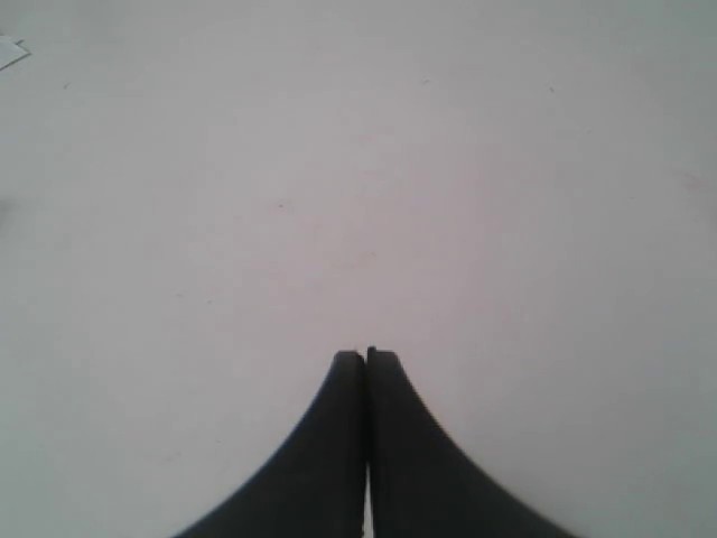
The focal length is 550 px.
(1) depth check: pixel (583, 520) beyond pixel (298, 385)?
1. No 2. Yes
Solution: 1
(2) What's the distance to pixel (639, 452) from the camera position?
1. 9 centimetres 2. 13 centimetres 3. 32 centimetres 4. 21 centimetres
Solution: 4
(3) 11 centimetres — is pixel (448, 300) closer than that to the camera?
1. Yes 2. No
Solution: 2
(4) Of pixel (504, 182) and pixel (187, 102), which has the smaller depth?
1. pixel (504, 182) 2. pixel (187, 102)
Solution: 1
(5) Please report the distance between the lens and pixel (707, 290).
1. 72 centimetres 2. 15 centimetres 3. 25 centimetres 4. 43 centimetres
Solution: 3
